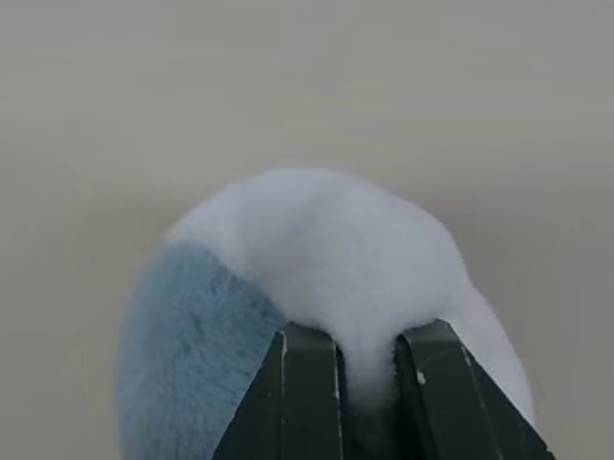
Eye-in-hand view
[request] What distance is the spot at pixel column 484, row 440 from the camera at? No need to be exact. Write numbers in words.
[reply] three inches
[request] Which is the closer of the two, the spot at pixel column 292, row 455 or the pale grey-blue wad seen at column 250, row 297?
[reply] the spot at pixel column 292, row 455
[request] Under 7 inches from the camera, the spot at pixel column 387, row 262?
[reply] yes
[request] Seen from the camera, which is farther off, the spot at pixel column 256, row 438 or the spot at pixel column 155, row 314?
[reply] the spot at pixel column 155, row 314
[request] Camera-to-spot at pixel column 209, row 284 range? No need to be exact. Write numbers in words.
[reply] four inches
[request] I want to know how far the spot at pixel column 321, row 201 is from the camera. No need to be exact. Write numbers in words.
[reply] four inches
